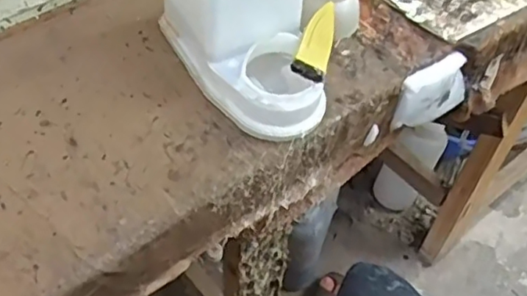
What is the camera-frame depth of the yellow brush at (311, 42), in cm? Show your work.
Edge pixels: (333, 2), (304, 77)
Physical size parallel to the image plane ~ 7.5 cm
Apparent size = sqrt((333 - 304)**2 + (77 - 2)**2) = 80 px
Focal length ~ 590 px
Depth = focal length * physical size / apparent size = 590 * 7.5 / 80 = 55.3 cm
